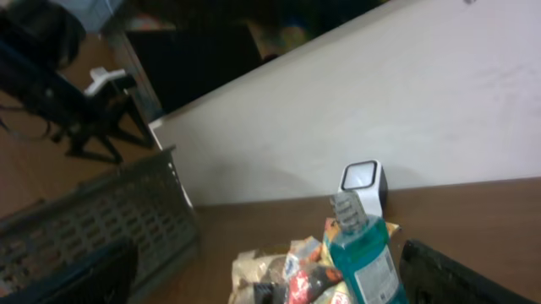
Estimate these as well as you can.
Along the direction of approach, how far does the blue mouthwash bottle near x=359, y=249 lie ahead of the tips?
about 15.4 cm
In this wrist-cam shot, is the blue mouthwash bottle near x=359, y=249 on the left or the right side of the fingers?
right
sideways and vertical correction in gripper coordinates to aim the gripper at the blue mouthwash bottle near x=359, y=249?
9.8 cm to the right, 14.8 cm down
